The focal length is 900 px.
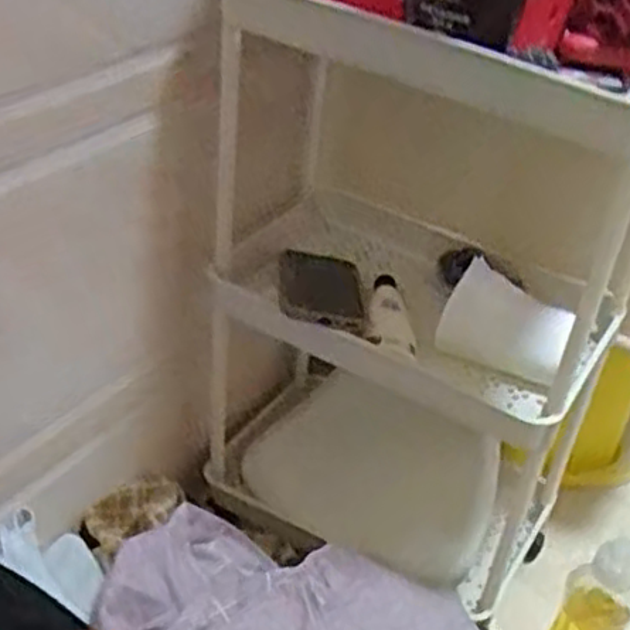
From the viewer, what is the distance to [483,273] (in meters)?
0.843

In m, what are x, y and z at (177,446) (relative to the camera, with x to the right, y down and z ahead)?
(-0.149, 0.144, 0.982)

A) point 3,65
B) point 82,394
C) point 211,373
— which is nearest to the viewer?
point 3,65

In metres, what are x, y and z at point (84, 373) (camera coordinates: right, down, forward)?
(-0.215, 0.055, 0.848)

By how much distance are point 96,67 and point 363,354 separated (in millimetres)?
332

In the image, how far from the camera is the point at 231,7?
0.708m

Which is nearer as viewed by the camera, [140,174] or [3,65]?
[3,65]

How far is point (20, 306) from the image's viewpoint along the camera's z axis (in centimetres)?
75.4

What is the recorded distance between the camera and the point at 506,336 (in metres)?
0.835

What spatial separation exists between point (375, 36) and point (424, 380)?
0.322 m

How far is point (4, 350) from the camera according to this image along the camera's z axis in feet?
2.488

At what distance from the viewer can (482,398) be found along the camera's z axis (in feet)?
2.656

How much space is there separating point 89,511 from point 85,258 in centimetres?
27.8

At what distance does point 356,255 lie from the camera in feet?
3.381

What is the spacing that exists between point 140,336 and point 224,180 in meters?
0.172

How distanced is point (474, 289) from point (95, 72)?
1.245ft

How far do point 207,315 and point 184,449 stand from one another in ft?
0.518

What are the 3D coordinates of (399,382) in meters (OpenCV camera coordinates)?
(0.080, 0.064, 0.842)

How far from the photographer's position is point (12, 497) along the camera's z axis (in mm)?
814

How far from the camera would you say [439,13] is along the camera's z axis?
0.627m

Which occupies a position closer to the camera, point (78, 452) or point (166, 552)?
point (166, 552)

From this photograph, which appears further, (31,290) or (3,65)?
(31,290)

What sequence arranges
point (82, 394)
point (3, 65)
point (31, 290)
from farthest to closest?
point (82, 394) → point (31, 290) → point (3, 65)
